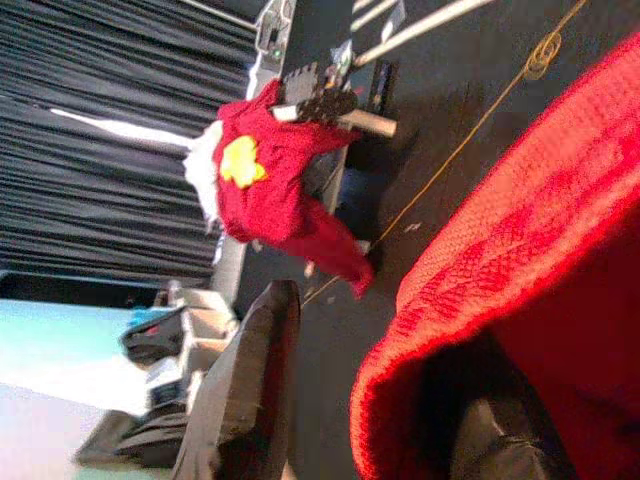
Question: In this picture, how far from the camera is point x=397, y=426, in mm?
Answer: 67 millimetres.

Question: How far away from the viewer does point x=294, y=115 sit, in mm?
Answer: 1076 millimetres.

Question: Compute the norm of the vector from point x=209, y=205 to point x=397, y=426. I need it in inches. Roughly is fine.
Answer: 69 inches.

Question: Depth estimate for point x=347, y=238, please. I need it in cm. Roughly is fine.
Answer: 125 centimetres.

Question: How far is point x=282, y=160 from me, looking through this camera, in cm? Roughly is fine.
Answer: 117 centimetres.

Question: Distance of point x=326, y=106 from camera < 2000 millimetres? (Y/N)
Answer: Y.

